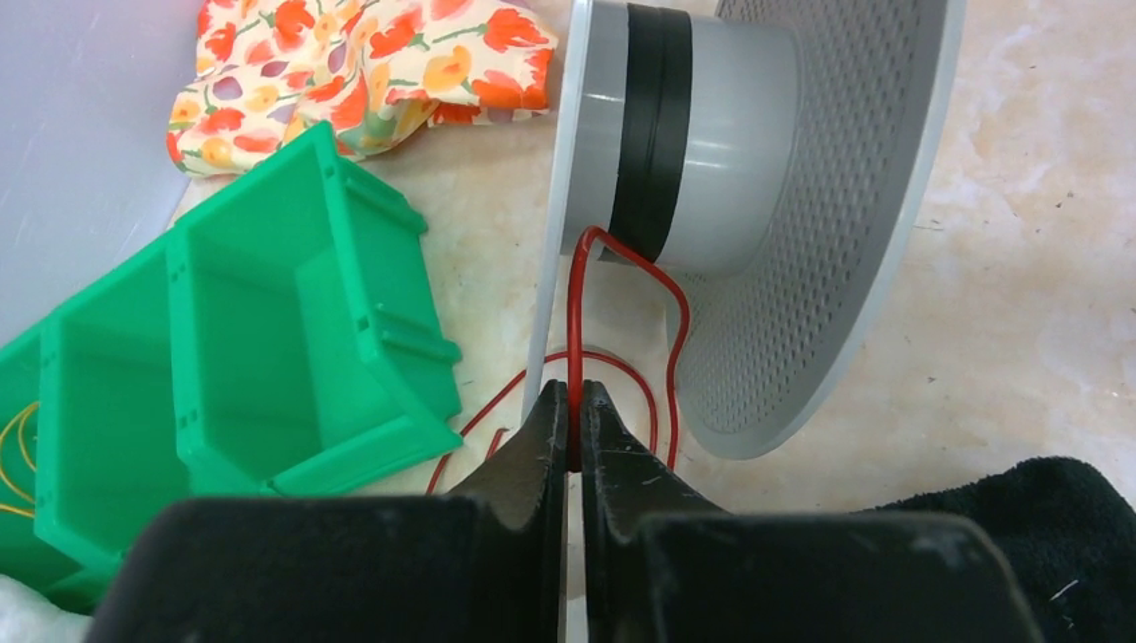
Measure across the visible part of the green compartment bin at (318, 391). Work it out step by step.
True size ≈ 14.0 cm
Edge pixels: (172, 316), (432, 303)
Size in pixels = √((432 - 172)² + (316 - 303)²) = 260 px
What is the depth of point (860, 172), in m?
0.12
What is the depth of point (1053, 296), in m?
0.23
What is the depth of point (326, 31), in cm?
41.4
